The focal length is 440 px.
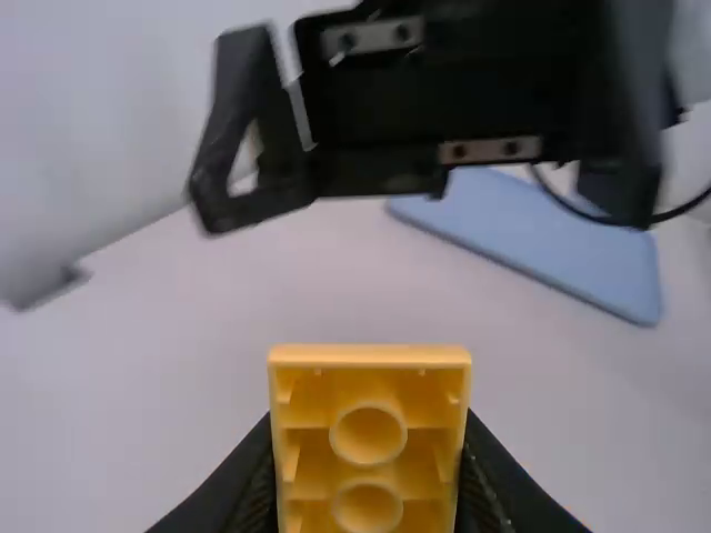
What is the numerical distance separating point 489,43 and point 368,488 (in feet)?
0.455

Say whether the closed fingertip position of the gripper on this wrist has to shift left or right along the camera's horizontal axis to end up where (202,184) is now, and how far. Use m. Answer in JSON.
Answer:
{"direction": "left", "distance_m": 0.041}

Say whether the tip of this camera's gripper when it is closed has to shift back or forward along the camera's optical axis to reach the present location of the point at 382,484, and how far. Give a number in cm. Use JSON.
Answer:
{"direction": "back", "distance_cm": 2.1}

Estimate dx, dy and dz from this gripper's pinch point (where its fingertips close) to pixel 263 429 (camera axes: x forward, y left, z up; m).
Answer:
(-0.016, 0.019, 0.006)

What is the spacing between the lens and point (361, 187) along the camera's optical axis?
17.6 centimetres

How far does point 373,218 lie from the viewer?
1.913ft

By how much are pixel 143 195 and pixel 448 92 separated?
0.422m

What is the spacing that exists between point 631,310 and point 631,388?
129 millimetres

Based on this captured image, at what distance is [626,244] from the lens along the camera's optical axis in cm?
66.3

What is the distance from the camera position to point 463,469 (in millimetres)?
72

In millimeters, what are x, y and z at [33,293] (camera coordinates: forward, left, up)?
(380, 293, -20)

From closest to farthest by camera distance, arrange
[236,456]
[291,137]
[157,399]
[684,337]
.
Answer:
[236,456]
[291,137]
[157,399]
[684,337]

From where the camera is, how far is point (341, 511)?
77 millimetres

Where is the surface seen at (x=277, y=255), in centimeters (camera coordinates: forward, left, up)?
(48.1, 9.7, 1.6)

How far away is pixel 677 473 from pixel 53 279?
598mm

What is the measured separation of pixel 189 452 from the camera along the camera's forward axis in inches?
11.63

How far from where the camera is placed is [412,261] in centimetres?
52.7

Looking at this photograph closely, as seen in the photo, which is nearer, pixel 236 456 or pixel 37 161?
pixel 236 456

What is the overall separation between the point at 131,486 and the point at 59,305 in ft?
0.605

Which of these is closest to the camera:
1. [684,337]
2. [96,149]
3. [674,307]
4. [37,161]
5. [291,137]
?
[291,137]

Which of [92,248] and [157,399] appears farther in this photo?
[92,248]

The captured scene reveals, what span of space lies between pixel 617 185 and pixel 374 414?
86 mm

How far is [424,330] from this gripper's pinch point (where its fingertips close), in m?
0.349

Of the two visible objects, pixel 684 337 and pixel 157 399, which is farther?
pixel 684 337

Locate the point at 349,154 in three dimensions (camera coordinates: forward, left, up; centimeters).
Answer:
(17.0, 0.6, 4.5)

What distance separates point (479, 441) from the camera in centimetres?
7.3

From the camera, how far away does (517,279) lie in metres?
0.542
